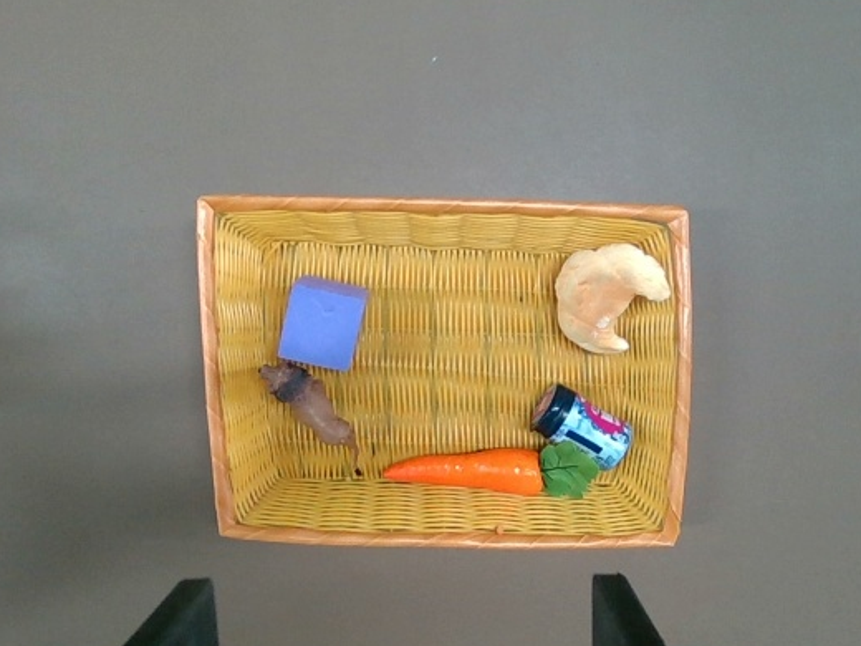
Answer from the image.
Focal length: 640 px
<question>whats the distance to the yellow basket at (x=441, y=212) from the gripper fingers</question>
<answer>38 cm</answer>
